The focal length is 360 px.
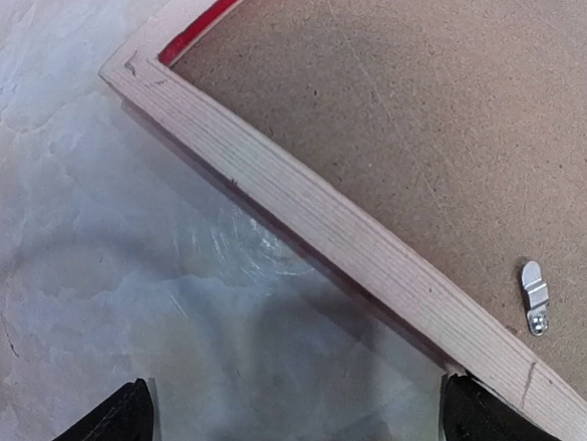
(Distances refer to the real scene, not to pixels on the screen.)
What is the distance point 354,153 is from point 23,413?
155 mm

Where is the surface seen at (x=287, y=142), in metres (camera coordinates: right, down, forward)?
(-0.002, -0.024, 0.108)

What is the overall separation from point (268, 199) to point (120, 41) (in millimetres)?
93

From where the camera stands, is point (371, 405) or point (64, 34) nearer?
point (371, 405)

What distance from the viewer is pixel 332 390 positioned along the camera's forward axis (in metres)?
0.095

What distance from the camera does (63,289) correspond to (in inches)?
4.02

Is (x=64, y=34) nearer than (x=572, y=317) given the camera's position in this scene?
No

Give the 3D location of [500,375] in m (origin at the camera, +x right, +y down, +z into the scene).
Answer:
(0.062, 0.046, 0.086)

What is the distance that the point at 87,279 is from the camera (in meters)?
0.103

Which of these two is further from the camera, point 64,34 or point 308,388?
point 64,34

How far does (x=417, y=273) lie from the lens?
9.3 cm

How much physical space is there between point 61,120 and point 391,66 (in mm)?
124

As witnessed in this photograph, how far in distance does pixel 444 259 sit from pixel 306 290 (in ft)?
0.140

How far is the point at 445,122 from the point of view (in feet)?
0.355

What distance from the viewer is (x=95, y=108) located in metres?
0.113

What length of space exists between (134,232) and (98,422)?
0.059m

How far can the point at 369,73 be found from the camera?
112 mm

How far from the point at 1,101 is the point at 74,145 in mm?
60

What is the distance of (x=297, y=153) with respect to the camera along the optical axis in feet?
0.353

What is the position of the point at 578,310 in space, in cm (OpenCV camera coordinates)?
(10.2, 3.2, 9.5)

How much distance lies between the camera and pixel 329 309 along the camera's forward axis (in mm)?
100
